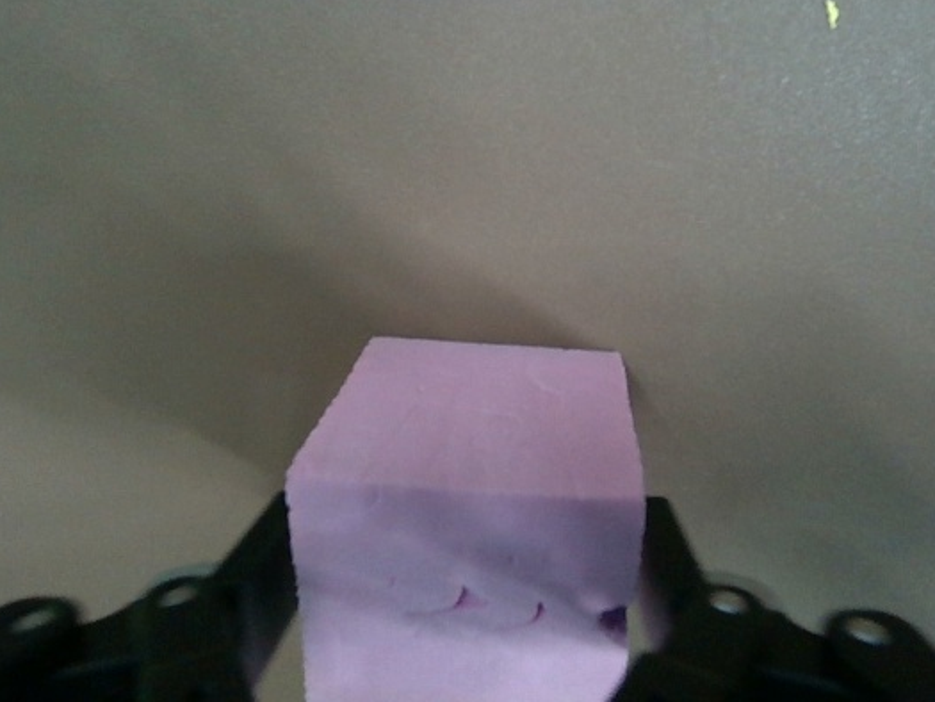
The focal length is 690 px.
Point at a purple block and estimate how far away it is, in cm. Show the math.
Position in the image: (465, 492)
Edges: (291, 520), (643, 520)
Size in pixels = 643 - 291 = 352 px
Actual size ≈ 6.0 cm
Depth = focal length · actual size / size in pixels = 690 · 6.0 / 352 = 11.8 cm
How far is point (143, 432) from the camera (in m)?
0.183
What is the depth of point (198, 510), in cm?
19.1
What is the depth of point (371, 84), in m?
0.150
